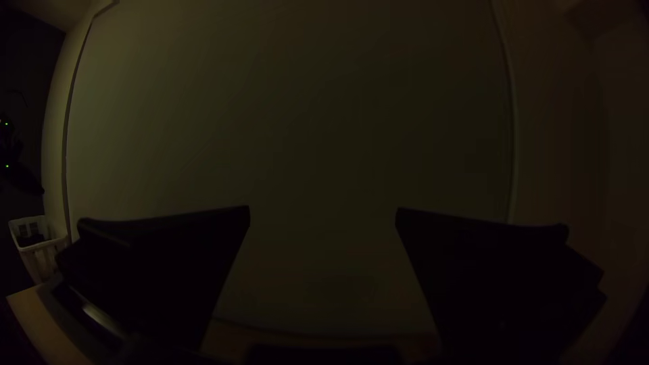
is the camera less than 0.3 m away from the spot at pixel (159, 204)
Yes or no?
no
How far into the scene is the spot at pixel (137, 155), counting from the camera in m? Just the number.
0.568
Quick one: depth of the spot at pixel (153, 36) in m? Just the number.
0.597
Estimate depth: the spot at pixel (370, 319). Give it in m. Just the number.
0.511
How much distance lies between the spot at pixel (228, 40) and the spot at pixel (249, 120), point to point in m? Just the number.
0.267
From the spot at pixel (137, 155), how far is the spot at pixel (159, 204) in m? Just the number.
0.179
